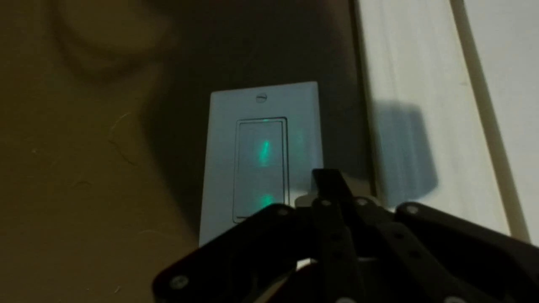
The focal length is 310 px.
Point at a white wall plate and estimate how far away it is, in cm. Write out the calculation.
Position in the image: (264, 137)
Edge pixels: (205, 167), (322, 158)
Apparent size = √((322 − 205)² + (167 − 158)²) = 117 px
Physical size ≈ 7.3 cm
Distance = focal length × physical size / apparent size = 310 × 7.3 / 117 = 19.3 cm
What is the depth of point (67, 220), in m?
0.21
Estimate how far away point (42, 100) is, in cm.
25.0
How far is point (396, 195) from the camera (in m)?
0.17
